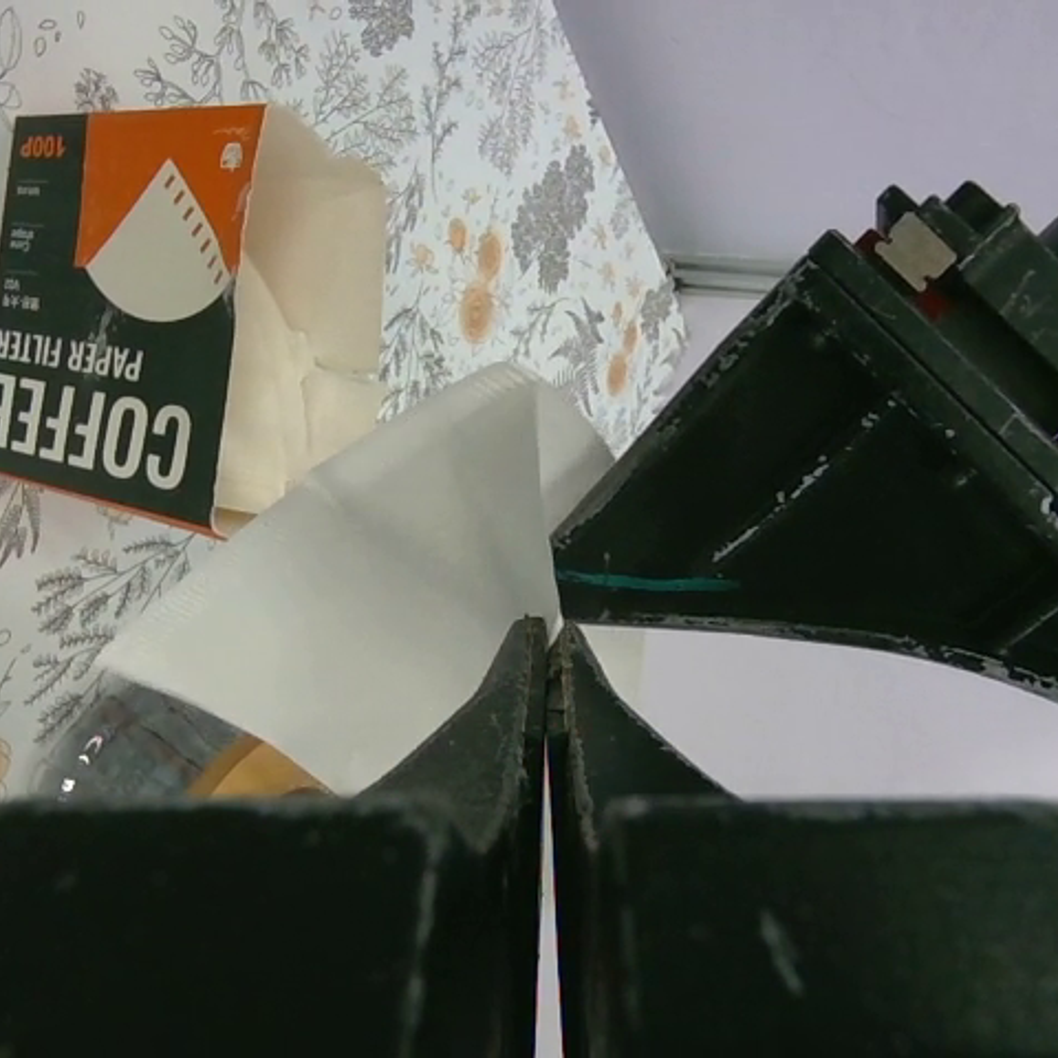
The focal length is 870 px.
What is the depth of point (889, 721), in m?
0.72
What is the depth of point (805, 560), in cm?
14.8
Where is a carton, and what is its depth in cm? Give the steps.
Location: (184, 342)
Endpoints: (163, 518), (219, 106)
Apparent size = √((219 - 163)² + (518 - 106)²) = 416 px
Physical size ≈ 13.0 cm
Distance = focal length × physical size / apparent size = 870 × 13.0 / 416 = 27.2 cm
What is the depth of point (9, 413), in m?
0.31
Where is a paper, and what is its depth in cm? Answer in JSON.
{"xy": [353, 616], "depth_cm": 18.3}
